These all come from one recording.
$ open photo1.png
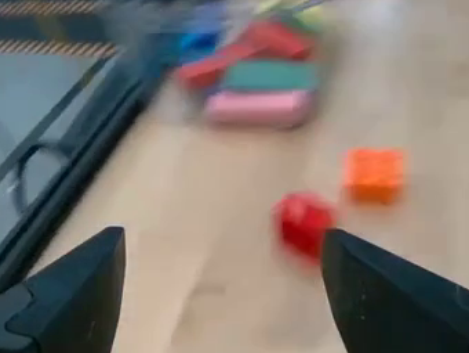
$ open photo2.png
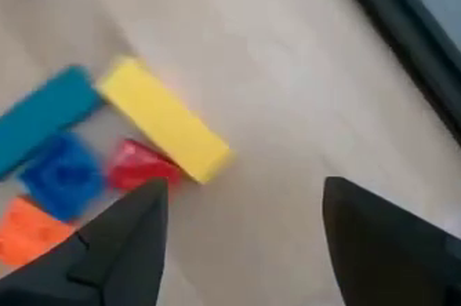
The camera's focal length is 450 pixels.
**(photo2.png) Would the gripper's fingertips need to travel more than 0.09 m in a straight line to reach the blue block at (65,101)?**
yes

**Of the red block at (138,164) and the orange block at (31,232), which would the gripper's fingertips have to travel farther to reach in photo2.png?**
orange block

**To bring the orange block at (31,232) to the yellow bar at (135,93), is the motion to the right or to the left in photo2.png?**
right

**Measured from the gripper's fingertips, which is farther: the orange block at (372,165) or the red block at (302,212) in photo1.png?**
orange block

